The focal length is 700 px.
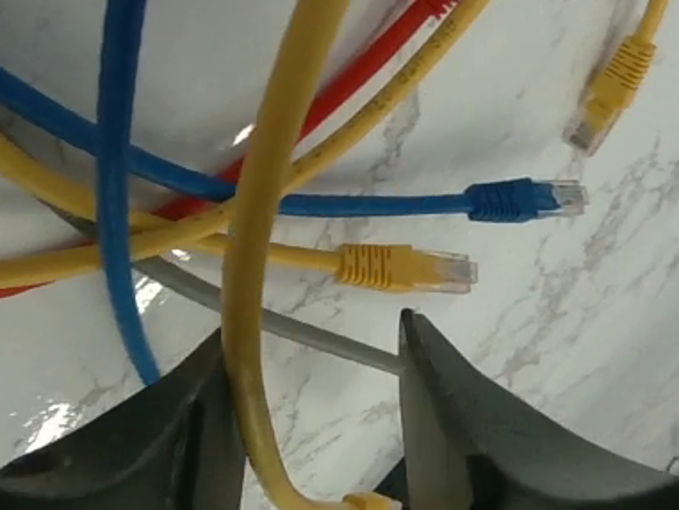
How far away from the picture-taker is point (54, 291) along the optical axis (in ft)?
0.56

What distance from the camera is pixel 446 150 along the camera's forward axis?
0.734 feet

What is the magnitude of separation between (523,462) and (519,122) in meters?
0.18

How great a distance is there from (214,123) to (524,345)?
23.0 centimetres

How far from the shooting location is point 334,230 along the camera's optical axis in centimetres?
21.7

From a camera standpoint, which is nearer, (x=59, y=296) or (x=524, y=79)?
(x=59, y=296)

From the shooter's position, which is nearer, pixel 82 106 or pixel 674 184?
pixel 82 106

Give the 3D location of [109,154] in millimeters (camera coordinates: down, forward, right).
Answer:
(-19, 129, -43)

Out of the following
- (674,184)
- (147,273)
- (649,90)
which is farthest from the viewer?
(674,184)

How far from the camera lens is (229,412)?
0.12 meters

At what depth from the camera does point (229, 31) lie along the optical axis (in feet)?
0.51

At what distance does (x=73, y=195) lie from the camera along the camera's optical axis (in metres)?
0.14

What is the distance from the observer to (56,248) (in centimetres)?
16.4

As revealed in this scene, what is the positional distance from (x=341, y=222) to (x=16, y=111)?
0.351 feet

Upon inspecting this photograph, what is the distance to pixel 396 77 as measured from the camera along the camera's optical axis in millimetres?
175

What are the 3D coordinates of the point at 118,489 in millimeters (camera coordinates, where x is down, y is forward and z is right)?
(21, 63, -20)

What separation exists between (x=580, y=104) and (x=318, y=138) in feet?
0.37

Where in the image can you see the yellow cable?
(287, 172)
